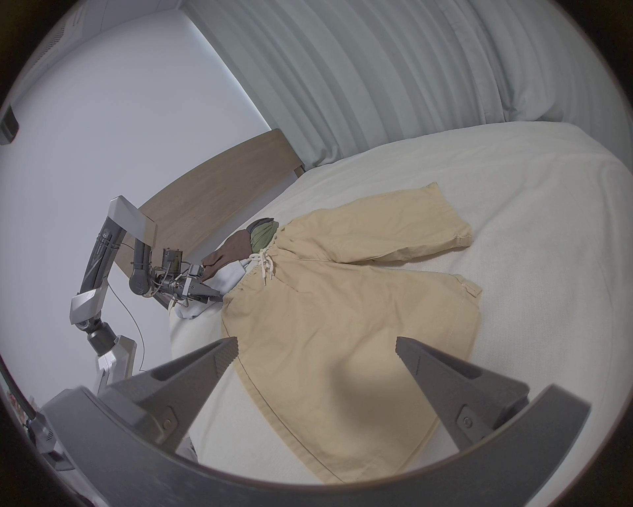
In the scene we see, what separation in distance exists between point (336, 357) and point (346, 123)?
1345mm

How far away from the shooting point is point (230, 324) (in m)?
0.312

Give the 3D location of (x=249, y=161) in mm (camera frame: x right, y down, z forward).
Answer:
(-484, -678, 1109)

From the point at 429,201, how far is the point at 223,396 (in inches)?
19.87

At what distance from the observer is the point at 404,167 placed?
0.511 m

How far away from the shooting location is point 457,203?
0.256 meters

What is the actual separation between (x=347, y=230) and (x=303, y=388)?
28.6 cm

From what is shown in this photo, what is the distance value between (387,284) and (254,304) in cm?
26.5

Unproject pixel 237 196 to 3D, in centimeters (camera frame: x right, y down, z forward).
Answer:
(-52.6, -39.1, 106.3)

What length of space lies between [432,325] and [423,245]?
106 millimetres

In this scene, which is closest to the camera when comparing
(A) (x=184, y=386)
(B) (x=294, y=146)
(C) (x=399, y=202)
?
(A) (x=184, y=386)

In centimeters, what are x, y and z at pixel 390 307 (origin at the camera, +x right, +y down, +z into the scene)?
(8.5, 6.1, 18.2)

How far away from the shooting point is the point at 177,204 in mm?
810

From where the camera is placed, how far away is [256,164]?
114.6 cm

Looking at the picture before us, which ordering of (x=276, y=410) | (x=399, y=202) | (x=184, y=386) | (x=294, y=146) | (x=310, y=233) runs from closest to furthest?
(x=184, y=386) < (x=276, y=410) < (x=399, y=202) < (x=310, y=233) < (x=294, y=146)

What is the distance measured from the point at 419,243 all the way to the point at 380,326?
4.67 inches

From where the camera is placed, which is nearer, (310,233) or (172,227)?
(310,233)

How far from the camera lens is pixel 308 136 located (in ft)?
3.891

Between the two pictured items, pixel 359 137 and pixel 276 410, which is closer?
pixel 276 410

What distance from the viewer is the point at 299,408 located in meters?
0.150

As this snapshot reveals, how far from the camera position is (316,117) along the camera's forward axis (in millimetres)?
1068

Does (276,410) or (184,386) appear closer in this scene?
(184,386)

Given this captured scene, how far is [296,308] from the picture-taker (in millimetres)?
264
